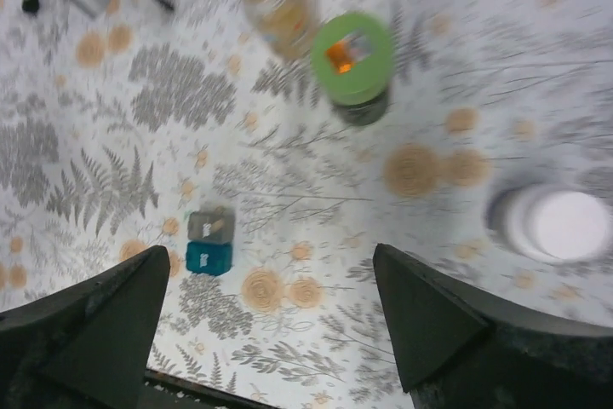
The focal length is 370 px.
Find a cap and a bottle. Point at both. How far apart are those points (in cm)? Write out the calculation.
Cap: pixel (570, 232), depth ~ 20.3 cm
Bottle: pixel (285, 20), depth ~ 27.4 cm
Gap in the image plane ~ 21.9 cm
Depth gap = 27.4 - 20.3 = 7.1 cm
Total distance = sqrt(gap in the image plane**2 + depth gap**2) = sqrt(21.9**2 + 7.1**2) = 23.0 cm
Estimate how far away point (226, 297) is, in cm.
36.3
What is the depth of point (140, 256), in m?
0.127
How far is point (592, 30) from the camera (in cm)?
27.0
